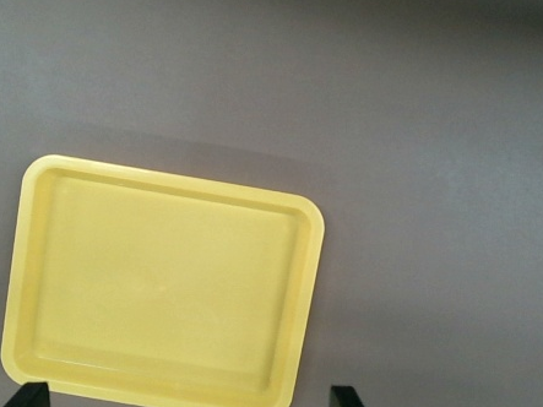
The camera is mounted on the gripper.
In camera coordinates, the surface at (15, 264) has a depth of 49.2 centimetres.
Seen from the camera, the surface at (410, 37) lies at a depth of 55.1 centimetres.
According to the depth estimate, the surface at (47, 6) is 51.0 centimetres from the camera.
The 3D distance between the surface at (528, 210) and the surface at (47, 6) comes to 59.4 centimetres.
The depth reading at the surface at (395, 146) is 55.6 centimetres.
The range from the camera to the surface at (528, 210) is 57.6 centimetres.
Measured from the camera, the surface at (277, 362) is 54.6 centimetres away.
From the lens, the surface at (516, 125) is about 56.9 centimetres away.
